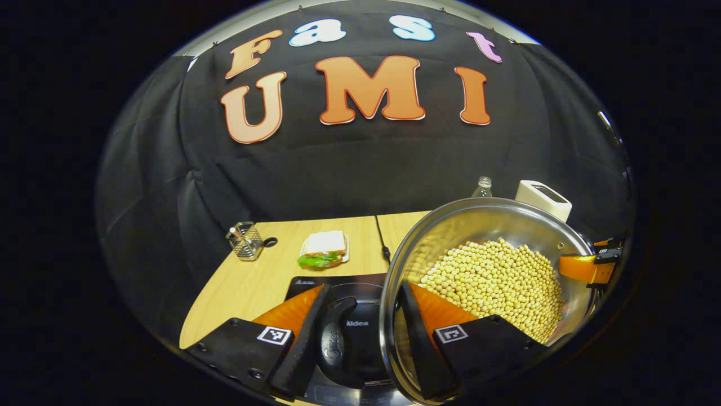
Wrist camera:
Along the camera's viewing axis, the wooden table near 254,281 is 11.5 inches out.
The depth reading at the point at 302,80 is 16.1 inches.
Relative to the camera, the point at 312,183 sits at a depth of 23.0 inches.
